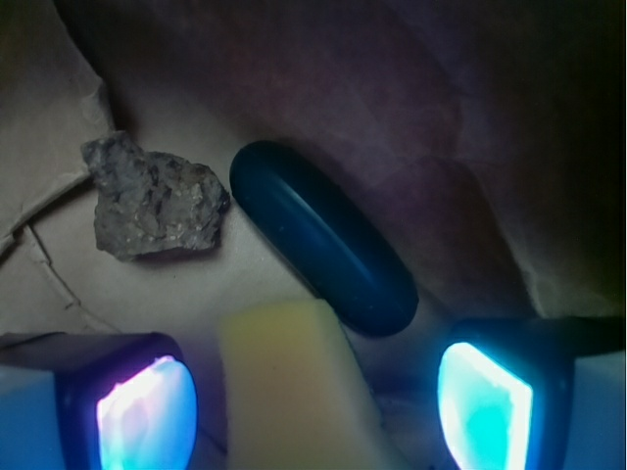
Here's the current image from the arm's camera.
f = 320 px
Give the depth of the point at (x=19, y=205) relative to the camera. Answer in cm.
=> 9.2 cm
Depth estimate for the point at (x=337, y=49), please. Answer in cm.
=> 7.5 cm
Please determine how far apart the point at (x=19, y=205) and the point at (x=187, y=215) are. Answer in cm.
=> 5.9 cm
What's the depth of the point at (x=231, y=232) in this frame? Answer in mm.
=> 103 mm
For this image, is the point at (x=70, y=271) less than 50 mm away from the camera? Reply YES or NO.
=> NO
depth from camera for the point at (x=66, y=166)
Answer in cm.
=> 9.3 cm
